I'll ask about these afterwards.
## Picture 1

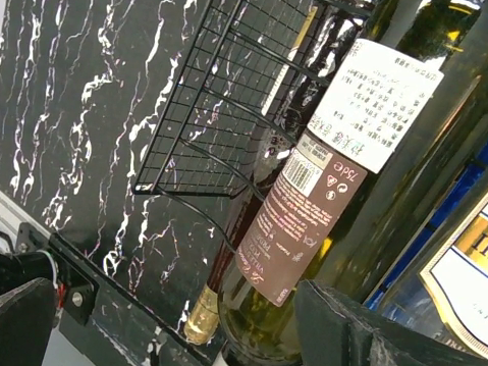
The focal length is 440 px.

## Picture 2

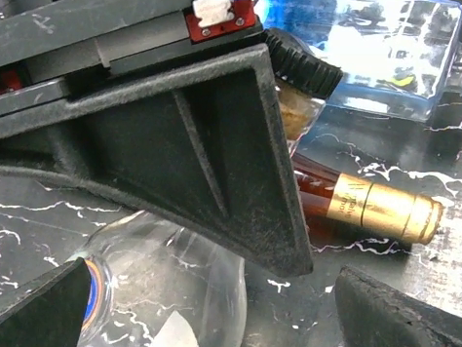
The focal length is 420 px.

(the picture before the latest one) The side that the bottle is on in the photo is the right.
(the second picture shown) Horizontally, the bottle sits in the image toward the right.
